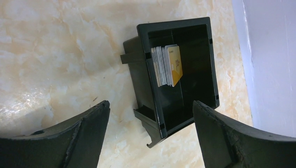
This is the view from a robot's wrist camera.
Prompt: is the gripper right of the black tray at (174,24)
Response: No.

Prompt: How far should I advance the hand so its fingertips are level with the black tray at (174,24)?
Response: Roughly 94 millimeters ahead of the tips.

